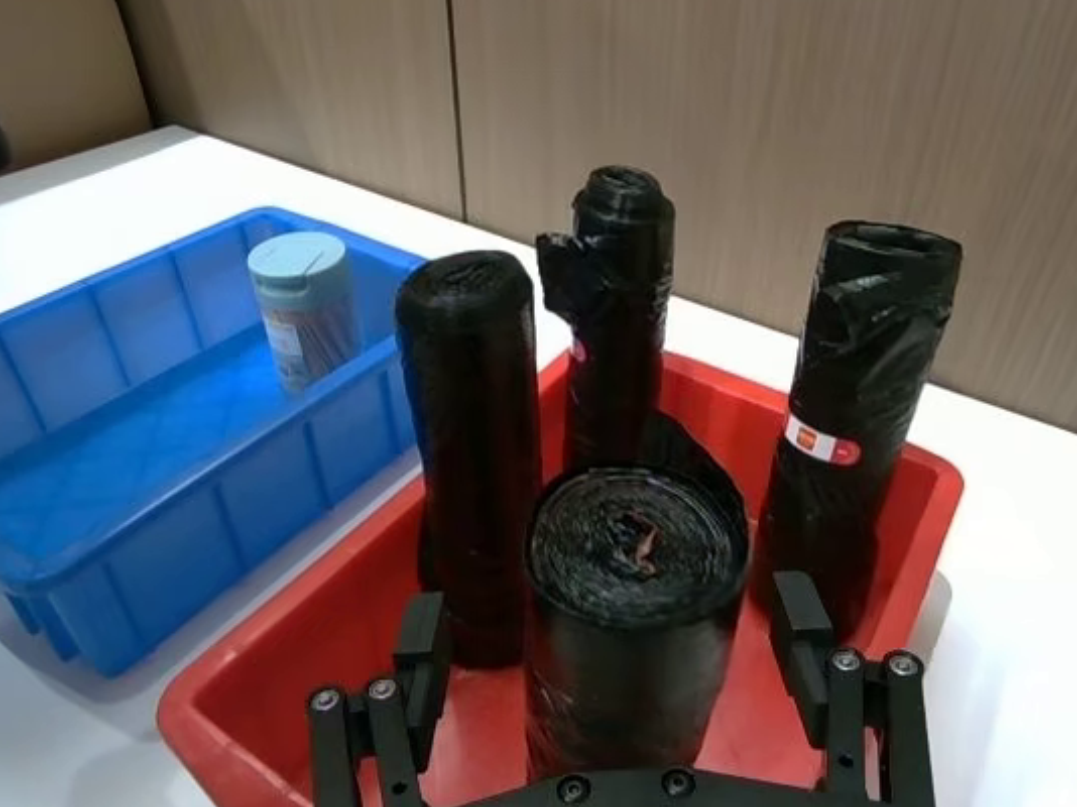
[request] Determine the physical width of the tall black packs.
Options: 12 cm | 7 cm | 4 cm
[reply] 4 cm
